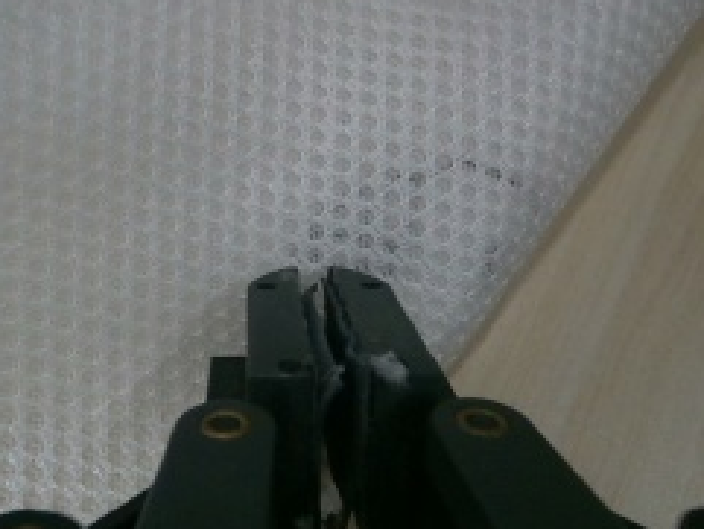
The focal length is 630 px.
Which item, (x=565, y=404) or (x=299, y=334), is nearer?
(x=299, y=334)

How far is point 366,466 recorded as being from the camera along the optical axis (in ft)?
0.235

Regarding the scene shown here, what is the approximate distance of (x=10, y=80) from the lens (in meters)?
0.089

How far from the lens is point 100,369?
0.091 meters

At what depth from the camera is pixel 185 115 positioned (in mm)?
98

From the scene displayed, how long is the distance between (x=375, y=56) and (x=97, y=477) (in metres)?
0.079

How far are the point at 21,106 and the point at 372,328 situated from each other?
6.2 centimetres

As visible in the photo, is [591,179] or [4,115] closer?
[4,115]

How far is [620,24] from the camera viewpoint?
0.119 metres

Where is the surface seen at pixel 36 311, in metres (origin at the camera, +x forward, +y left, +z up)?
(0.089, 0.047, -0.007)

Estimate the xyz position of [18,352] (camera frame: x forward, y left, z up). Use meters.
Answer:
(0.087, 0.049, -0.013)

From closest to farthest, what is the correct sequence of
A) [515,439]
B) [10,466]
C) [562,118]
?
[515,439], [10,466], [562,118]

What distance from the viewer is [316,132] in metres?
0.103

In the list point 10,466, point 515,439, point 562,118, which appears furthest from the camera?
point 562,118

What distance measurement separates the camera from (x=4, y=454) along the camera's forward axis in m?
0.085

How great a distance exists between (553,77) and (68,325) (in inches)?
3.45

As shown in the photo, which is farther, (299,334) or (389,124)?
(389,124)

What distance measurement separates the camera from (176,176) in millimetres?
97

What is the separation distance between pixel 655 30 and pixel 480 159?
51mm

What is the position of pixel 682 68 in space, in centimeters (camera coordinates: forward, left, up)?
(14.5, -6.8, 4.1)

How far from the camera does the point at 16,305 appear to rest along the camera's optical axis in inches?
3.49

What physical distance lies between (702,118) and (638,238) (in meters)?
0.033

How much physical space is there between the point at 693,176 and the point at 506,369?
2.22 inches
